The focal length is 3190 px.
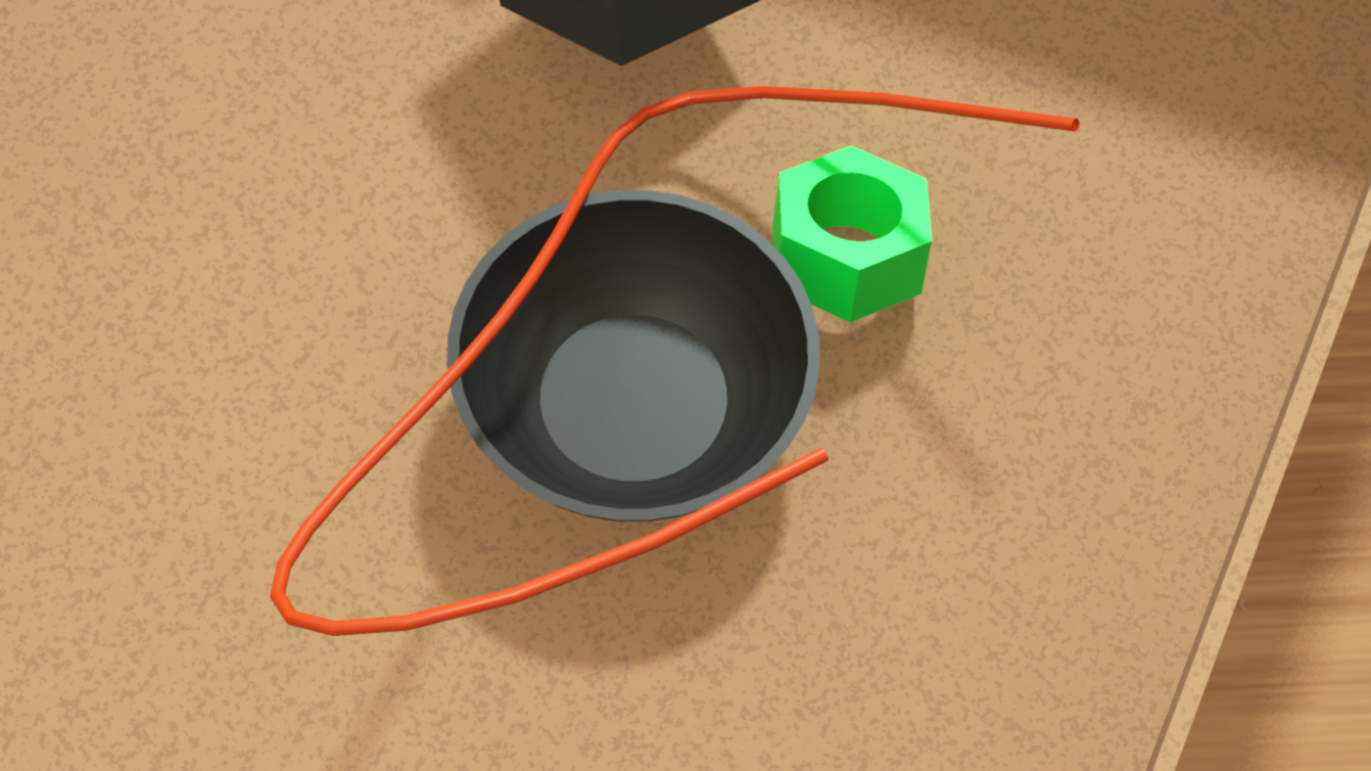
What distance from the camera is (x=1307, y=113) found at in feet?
2.84

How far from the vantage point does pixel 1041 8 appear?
2.891ft

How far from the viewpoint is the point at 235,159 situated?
0.86 m

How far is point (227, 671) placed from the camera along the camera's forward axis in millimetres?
789

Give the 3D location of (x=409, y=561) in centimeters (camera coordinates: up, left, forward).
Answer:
(-4.4, 6.9, 80.3)

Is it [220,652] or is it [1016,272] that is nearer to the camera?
[220,652]

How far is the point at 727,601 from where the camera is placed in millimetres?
799

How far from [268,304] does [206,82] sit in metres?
0.07

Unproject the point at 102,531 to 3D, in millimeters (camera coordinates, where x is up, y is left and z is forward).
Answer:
(-37, 147, 806)

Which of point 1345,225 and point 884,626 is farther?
point 1345,225

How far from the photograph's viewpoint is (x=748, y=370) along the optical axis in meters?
0.82

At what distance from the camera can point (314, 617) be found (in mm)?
675

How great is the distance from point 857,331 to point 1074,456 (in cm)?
6.6

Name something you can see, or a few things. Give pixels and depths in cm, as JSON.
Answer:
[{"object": "nut", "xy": [864, 205], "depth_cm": 83.9}]

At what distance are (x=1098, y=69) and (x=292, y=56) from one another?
0.22 m

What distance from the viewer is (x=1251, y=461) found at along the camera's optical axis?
819 mm

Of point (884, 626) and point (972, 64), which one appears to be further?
point (972, 64)

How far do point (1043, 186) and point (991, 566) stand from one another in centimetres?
11.3
